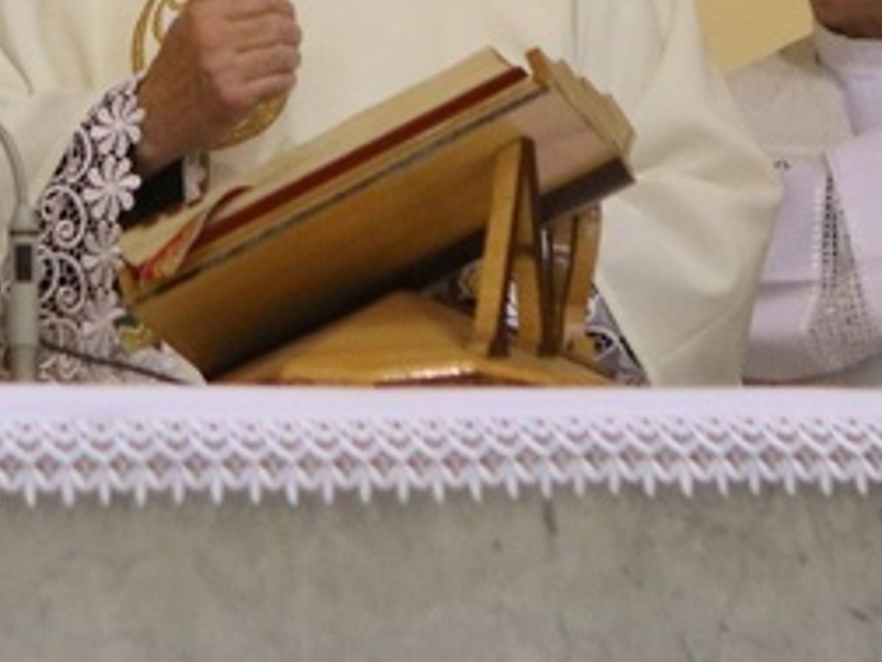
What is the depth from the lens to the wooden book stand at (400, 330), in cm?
372.5
